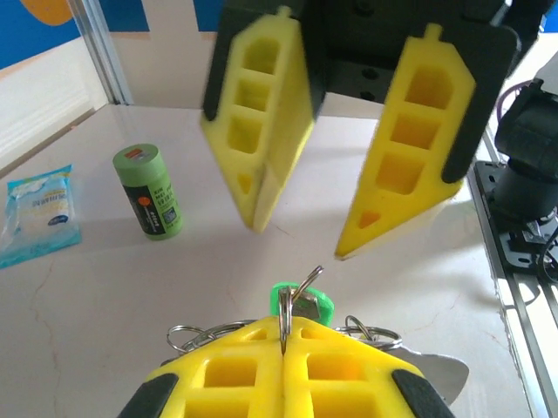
To move the blue packet @ (41, 225) toward the middle of the image, do I slide it left or right?
Answer: Right
Going straight to the blue packet @ (41, 225) from the green cylinder @ (140, 165), does the wrist move toward the image's right or left side?
Answer: Left
